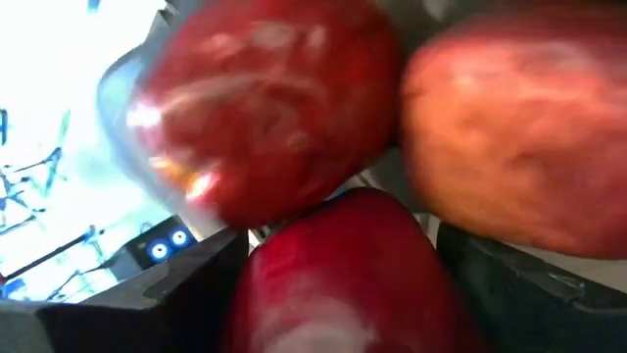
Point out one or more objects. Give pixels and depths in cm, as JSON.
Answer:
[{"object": "red-yellow apple", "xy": [519, 128], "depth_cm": 6.7}, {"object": "dark-red apple", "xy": [333, 275], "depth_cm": 7.4}, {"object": "red apple", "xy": [256, 98], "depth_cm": 7.9}]

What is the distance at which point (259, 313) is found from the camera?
7.3cm

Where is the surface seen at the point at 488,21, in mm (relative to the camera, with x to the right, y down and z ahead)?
(38, -35, 70)

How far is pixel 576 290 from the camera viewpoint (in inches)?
2.40

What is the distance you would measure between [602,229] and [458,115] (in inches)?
1.52

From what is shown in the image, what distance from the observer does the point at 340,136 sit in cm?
8.4

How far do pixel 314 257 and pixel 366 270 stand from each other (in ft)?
0.042

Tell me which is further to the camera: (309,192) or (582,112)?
(309,192)

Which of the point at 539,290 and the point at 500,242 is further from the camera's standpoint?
the point at 500,242

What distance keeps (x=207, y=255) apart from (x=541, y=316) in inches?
2.92

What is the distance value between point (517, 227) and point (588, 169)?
0.020m

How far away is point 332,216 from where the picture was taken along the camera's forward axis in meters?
0.089

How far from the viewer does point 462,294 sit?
8.9 centimetres

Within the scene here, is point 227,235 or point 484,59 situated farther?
point 227,235

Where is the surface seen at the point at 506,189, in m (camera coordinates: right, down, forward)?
(0.045, 0.002, 0.075)

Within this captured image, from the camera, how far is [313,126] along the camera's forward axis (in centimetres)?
8.2

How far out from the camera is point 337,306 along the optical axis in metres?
0.069

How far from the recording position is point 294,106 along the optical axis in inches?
3.15
